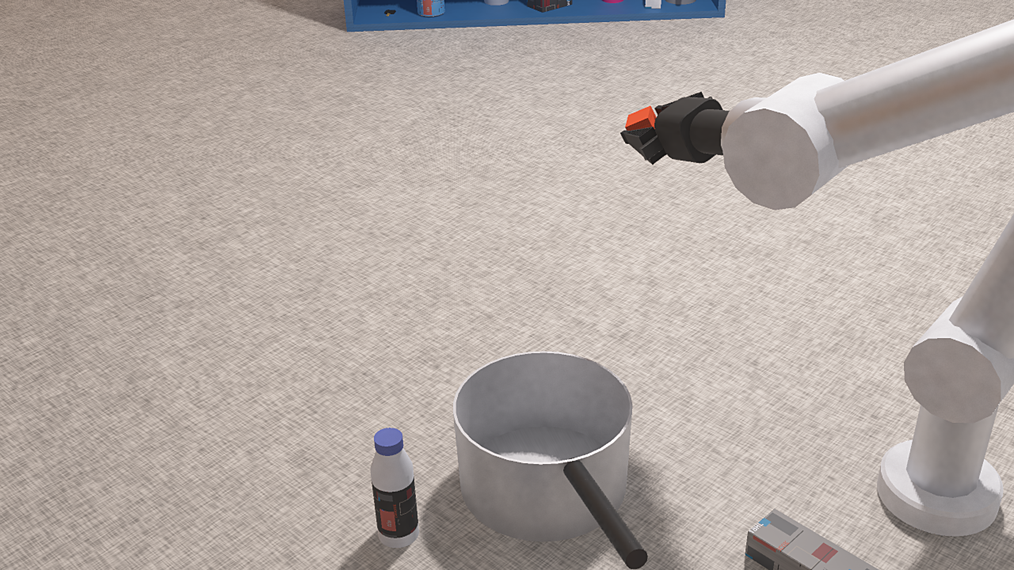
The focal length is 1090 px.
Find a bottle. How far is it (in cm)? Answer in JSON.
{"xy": [394, 490], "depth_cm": 114.9}
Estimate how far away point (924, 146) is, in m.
2.008
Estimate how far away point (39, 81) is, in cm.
240.2
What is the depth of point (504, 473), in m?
1.153
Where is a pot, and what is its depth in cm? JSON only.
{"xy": [546, 428], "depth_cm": 135.2}
